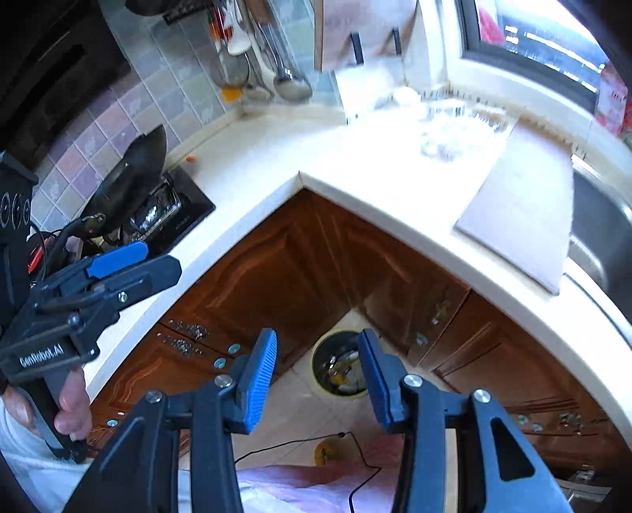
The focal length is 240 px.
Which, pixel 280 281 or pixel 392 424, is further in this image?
pixel 280 281

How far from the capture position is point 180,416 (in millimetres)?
63

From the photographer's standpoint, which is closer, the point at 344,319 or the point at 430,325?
the point at 430,325

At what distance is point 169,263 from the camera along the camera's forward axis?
0.378ft

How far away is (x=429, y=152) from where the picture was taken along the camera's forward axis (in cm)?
35.7

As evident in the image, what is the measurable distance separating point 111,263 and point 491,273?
14.79 inches

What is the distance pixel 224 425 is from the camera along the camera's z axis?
0.208 ft

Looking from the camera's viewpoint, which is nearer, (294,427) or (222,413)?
(222,413)

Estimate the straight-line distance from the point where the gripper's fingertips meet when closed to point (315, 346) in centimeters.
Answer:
67.8

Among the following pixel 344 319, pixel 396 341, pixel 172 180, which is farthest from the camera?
pixel 344 319

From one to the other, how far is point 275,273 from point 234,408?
0.50 m

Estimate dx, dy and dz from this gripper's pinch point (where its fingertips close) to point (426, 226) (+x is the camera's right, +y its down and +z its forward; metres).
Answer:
(0.137, -0.092, 0.151)

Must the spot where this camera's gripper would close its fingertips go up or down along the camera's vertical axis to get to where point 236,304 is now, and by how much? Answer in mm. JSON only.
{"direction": "down", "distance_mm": 41}

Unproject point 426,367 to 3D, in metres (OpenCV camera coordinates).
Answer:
(0.385, 0.340, 0.738)

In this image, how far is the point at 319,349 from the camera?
789 millimetres

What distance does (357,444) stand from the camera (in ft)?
2.45

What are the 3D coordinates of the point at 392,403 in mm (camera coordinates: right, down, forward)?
(25, 45, 70)

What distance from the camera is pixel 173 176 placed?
23.86 inches

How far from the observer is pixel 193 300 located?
0.44m

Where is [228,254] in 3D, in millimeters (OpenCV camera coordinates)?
(-166, -30, 440)

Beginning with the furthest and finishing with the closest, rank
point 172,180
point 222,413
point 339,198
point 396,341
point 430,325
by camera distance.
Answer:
point 396,341
point 172,180
point 430,325
point 339,198
point 222,413

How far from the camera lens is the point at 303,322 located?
0.80 m

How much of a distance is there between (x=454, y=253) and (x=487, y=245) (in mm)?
46

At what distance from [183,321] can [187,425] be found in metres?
0.45

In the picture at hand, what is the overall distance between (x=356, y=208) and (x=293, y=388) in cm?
84.0

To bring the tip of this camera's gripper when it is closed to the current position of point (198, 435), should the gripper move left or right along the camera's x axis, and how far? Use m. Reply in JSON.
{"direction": "left", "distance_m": 0.035}

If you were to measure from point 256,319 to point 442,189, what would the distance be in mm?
522
